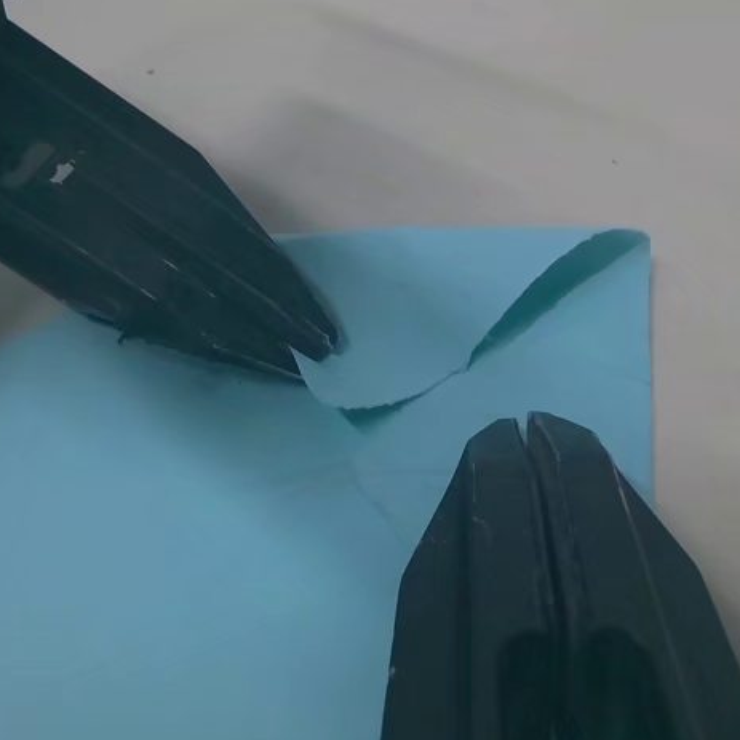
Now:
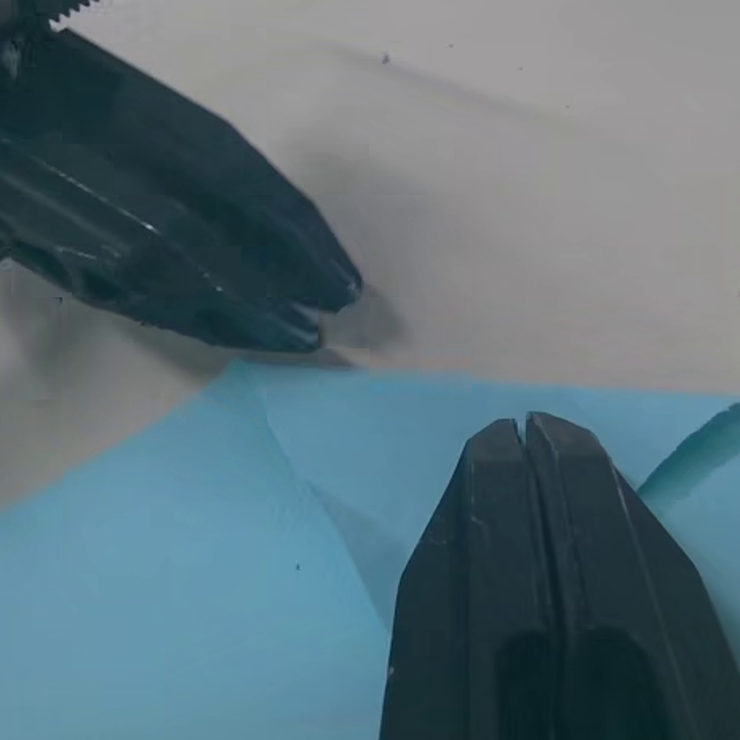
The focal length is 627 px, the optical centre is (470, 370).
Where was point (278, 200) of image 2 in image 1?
moved
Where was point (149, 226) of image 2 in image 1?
moved
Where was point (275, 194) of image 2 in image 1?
moved
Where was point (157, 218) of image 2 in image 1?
moved
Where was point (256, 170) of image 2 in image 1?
moved
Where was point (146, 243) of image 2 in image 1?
moved
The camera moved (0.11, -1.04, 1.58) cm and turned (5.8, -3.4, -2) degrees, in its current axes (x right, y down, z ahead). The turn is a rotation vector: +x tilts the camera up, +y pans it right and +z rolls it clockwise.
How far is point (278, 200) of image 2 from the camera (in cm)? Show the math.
In image 1: it moved, so can't triangulate
Depth by eye ≈ 11.0 cm
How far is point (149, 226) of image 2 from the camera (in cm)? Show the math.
In image 1: it moved, so can't triangulate
Depth by eye ≈ 9.9 cm
